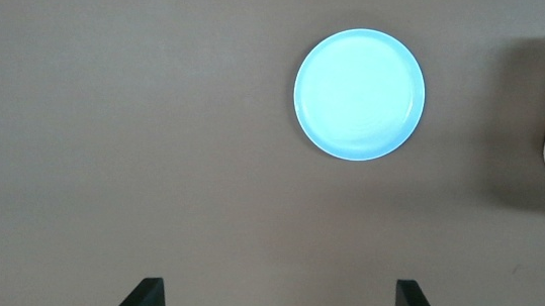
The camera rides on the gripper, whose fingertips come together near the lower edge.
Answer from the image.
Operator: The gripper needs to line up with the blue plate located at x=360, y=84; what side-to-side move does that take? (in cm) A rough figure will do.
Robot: Around 9 cm right.
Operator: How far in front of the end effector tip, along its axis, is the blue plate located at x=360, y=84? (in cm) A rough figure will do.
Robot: 42 cm forward.
